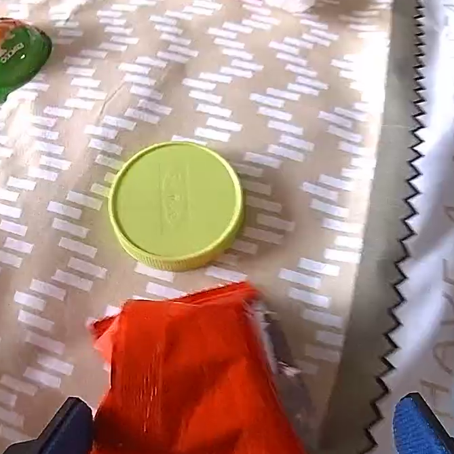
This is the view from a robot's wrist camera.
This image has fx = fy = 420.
If the yellow-green round lid were moved to exactly where the crumpled orange-red wrapper is, would it look bigger in the photo?
A) yes B) no
A) yes
With only the camera's flash as light, would the crumpled orange-red wrapper receive less flash light than the yellow-green round lid?
A) yes B) no
B) no
Going from the top of the image toward the bottom, which do you get to later: the crumpled orange-red wrapper or the yellow-green round lid?
A) the crumpled orange-red wrapper B) the yellow-green round lid
A) the crumpled orange-red wrapper
